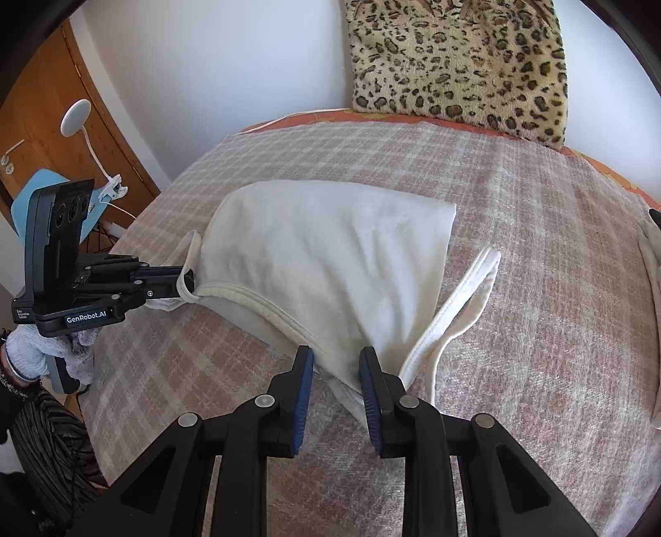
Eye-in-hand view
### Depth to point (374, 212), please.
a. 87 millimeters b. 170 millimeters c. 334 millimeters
b. 170 millimeters

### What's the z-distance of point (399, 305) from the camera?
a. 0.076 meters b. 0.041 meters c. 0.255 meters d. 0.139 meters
d. 0.139 meters

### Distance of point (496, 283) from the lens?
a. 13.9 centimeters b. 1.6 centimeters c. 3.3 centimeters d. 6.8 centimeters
a. 13.9 centimeters

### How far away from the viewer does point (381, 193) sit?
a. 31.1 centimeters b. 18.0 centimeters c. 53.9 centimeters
b. 18.0 centimeters

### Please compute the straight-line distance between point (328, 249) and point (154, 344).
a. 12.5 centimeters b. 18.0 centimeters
b. 18.0 centimeters

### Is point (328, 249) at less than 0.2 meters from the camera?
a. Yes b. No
a. Yes

